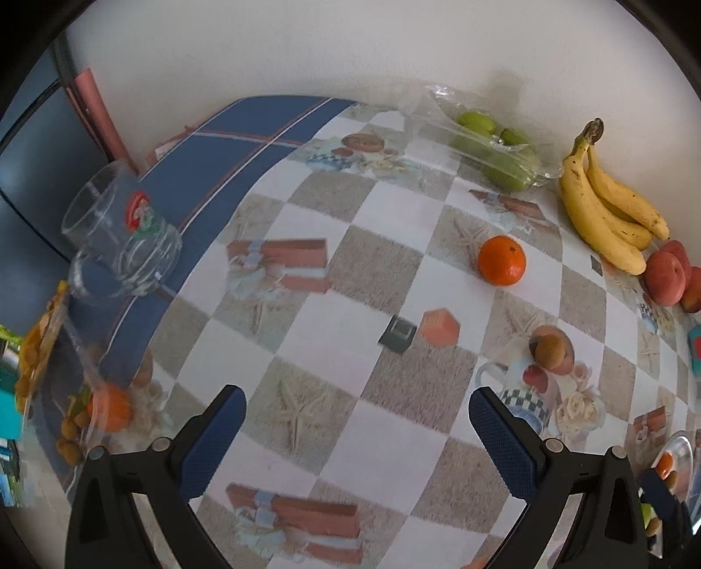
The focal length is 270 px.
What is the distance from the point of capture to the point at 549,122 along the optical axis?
0.735 ft

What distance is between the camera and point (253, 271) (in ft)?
0.69

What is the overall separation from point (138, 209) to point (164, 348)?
119mm

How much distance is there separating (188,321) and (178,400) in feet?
0.22

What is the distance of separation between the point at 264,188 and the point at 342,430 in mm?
229

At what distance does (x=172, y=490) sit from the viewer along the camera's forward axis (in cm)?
4.3

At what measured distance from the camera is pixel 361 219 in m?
0.22

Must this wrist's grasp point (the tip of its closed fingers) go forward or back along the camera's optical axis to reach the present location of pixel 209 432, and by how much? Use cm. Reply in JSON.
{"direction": "back", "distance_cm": 5.9}

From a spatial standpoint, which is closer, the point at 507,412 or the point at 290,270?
the point at 507,412

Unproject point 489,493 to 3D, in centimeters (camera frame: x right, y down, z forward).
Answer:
(9.4, 13.0, 13.8)

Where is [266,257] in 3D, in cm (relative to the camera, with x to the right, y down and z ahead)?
(-7.5, -4.3, 21.5)

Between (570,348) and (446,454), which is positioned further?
(570,348)

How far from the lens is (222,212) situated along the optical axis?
242mm

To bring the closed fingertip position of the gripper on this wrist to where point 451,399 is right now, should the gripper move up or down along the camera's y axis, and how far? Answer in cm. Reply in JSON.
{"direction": "down", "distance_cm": 2.8}

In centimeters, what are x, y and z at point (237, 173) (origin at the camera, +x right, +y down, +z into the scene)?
(-13.9, -15.9, 26.8)

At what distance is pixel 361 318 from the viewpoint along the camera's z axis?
0.19m

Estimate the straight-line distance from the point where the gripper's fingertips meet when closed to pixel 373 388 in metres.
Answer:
0.05

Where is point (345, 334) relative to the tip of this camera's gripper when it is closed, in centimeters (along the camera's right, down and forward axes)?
(-0.7, -1.7, 5.8)

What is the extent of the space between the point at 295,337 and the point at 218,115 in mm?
455

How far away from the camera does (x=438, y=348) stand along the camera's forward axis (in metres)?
0.18

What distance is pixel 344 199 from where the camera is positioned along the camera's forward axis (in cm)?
23.2

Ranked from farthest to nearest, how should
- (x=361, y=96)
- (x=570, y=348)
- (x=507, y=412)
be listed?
(x=361, y=96) > (x=570, y=348) > (x=507, y=412)

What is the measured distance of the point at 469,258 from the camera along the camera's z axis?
0.684 ft

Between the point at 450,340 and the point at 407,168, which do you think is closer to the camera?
the point at 450,340

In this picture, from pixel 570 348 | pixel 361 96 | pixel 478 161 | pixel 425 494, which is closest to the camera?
pixel 425 494

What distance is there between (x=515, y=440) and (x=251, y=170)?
33.4 cm
